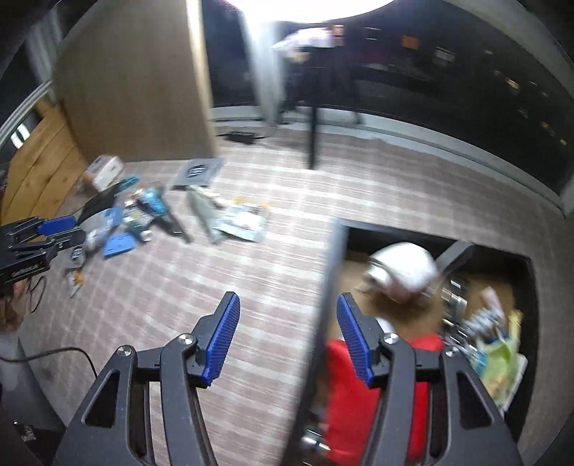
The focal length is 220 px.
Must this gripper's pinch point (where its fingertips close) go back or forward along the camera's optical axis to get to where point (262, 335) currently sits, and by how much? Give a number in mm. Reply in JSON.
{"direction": "forward", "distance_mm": 83}

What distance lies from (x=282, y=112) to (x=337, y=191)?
0.680 ft

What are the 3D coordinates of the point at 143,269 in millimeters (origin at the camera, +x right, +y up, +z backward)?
(-203, -43, -262)

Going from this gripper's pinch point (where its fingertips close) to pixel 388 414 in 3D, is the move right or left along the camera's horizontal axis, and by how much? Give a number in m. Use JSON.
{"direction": "right", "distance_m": 0.025}

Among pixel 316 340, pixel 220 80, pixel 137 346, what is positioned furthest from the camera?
pixel 220 80

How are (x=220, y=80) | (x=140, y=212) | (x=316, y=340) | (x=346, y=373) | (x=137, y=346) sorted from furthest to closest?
(x=220, y=80) > (x=140, y=212) > (x=137, y=346) > (x=316, y=340) > (x=346, y=373)

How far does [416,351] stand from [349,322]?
0.107 ft

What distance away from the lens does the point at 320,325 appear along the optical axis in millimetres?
171

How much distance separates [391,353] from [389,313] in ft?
0.533

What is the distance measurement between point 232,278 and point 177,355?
18.6 centimetres

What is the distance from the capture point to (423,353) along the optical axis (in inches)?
2.59

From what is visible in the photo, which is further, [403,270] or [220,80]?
[220,80]

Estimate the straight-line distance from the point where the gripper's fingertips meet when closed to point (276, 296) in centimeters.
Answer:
10.6

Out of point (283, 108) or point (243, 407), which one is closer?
point (243, 407)

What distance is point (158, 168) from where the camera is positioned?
369mm

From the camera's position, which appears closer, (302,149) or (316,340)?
(316,340)

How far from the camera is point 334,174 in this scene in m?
0.310

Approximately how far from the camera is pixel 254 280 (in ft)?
0.796

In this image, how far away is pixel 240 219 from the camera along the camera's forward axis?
0.891 feet

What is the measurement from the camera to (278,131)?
1.239 ft

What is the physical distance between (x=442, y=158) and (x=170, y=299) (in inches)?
19.50

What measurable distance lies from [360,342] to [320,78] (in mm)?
297

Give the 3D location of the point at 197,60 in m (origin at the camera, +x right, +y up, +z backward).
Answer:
(-0.131, 0.262, -0.224)

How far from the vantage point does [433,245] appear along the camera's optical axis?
0.653ft

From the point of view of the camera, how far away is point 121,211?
0.316 meters

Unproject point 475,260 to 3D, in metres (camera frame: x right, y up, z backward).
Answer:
(0.229, -0.026, -0.195)

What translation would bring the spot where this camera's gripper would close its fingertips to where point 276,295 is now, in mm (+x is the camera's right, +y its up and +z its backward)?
(-13, -24, -103)
